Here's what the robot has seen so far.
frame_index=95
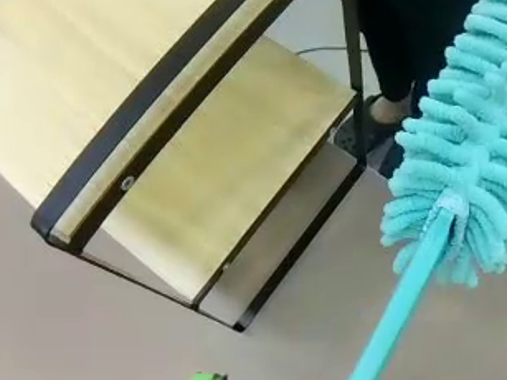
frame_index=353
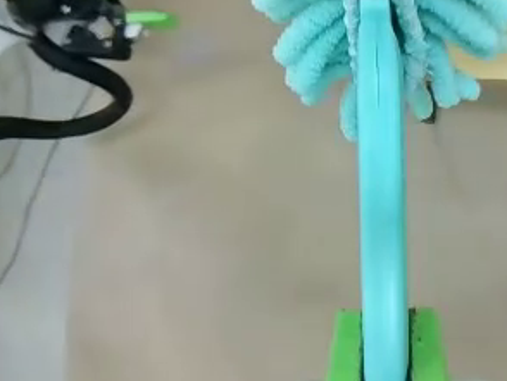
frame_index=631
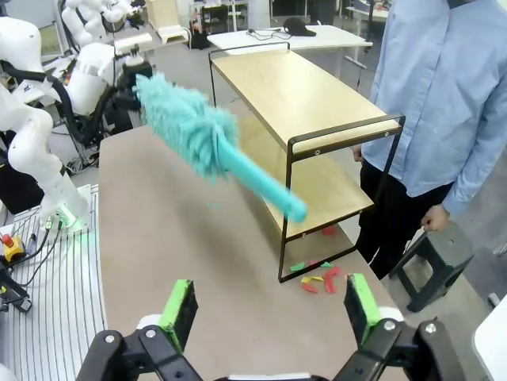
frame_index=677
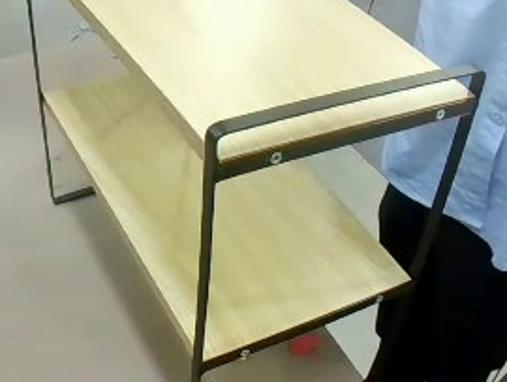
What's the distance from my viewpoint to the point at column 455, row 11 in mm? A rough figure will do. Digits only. 729
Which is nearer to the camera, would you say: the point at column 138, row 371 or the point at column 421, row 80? point at column 421, row 80
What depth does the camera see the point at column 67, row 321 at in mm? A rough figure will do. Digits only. 690
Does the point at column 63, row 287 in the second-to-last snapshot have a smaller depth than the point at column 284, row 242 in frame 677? no
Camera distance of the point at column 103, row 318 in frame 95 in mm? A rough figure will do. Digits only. 640
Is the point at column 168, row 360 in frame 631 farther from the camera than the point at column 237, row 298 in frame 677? no
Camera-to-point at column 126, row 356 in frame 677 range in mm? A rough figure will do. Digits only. 657
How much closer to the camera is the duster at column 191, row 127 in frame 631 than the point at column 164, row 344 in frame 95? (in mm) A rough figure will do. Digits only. 249
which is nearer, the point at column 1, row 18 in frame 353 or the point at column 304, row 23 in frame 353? point at column 304, row 23 in frame 353
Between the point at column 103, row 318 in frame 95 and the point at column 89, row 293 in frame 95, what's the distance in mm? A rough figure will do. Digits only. 33
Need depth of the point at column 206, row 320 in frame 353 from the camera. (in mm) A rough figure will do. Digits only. 687
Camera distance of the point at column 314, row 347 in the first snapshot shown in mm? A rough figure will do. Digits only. 586
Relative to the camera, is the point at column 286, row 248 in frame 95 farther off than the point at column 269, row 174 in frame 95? yes
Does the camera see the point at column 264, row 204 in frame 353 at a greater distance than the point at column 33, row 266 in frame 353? no
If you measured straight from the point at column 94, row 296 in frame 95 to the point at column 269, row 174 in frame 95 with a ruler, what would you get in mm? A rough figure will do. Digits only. 285
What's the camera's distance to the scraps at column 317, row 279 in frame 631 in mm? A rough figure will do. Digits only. 574
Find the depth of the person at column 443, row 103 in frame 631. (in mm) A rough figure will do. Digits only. 536
